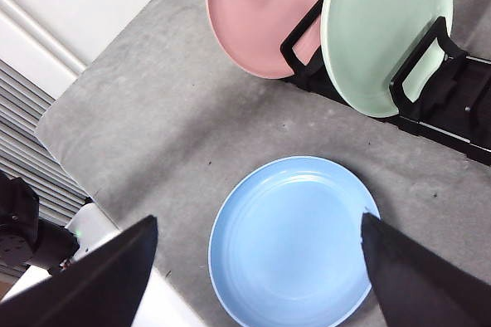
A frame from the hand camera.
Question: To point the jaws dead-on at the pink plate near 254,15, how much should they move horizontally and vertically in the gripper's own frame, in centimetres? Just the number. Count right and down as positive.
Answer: [-1, -4]

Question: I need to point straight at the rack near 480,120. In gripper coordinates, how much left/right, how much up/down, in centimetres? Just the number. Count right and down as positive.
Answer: [23, 5]

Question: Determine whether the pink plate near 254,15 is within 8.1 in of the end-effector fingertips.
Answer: No

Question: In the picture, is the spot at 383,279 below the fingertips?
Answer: Yes

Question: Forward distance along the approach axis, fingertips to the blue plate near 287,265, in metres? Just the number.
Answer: 0.23

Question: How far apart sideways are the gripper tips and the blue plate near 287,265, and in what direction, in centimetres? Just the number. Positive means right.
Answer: 3

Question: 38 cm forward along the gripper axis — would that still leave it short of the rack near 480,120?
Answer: No

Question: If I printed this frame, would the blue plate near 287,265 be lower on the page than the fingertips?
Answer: Yes

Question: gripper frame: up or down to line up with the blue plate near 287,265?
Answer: down

